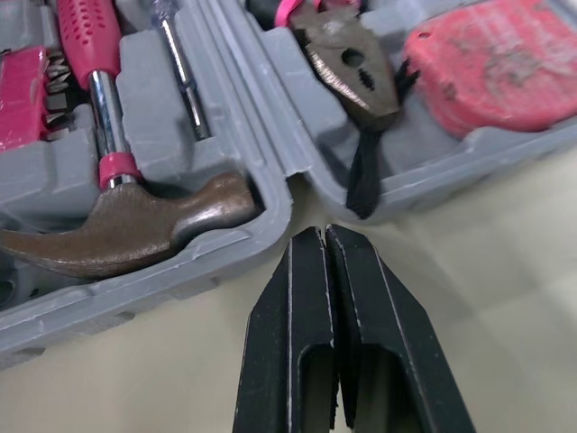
Prompt: Verify: the spot at pixel (177, 301) has smaller depth from the camera than the spot at pixel (35, 324). Write 1 for yes and 0 for no.
Response: 0

Prompt: From this vantage point, how far off is the spot at pixel (19, 261)?
Response: around 10.9 centimetres

Prompt: what is distance between the spot at pixel (160, 120) and the spot at pixel (13, 267)
Response: around 6.5 centimetres

Prompt: Distance, the spot at pixel (556, 384) to the spot at pixel (139, 325)?
Response: around 12.6 centimetres

Prompt: Along the viewing direction, how far away is the spot at pixel (139, 325)?
Response: around 11.2 centimetres

Prompt: Distance of the spot at pixel (19, 261) relative to the spot at pixel (177, 301)?
Response: around 5.0 centimetres

